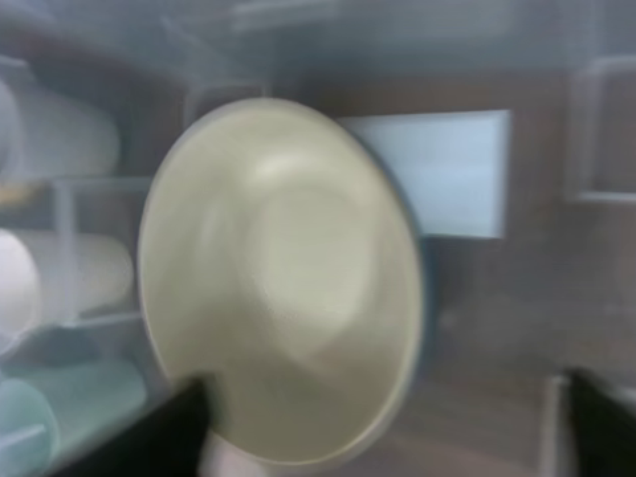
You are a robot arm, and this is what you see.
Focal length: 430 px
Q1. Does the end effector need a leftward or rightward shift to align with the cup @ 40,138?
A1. left

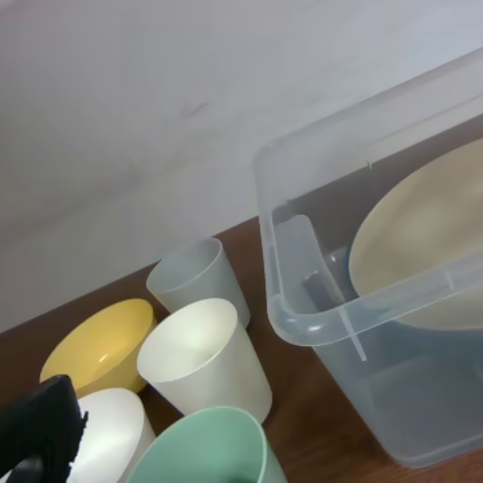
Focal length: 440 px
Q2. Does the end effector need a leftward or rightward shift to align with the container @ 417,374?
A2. right

